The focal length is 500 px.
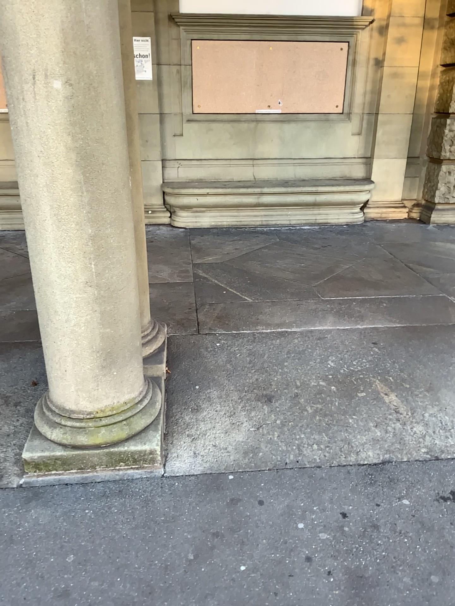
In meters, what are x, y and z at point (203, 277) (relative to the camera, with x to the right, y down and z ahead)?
(-0.20, -0.17, 4.34)

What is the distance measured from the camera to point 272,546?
1798mm

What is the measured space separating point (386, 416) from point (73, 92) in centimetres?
201

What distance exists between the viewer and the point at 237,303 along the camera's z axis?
12.5ft

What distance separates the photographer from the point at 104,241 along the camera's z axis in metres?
1.90

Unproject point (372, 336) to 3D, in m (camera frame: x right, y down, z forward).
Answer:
(0.96, 0.26, 3.29)

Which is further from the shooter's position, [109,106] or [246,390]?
[246,390]

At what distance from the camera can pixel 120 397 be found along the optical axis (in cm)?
216

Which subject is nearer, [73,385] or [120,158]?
[120,158]

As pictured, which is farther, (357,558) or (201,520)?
(201,520)

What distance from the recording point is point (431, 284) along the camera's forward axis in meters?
4.14

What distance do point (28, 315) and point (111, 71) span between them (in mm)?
2320

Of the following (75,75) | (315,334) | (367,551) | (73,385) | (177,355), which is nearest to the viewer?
(75,75)

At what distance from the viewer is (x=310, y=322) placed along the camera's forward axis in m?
3.50

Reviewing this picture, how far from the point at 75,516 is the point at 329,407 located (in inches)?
51.7

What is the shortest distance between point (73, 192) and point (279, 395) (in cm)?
152

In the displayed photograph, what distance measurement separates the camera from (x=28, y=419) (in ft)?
8.28

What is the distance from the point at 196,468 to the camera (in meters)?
2.16

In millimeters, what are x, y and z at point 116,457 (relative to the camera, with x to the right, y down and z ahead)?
(-469, 683, 2131)

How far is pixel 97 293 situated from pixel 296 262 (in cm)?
299

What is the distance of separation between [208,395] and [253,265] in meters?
2.15

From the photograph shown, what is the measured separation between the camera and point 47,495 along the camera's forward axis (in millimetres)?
2020

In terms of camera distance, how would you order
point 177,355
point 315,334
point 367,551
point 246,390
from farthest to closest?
1. point 315,334
2. point 177,355
3. point 246,390
4. point 367,551
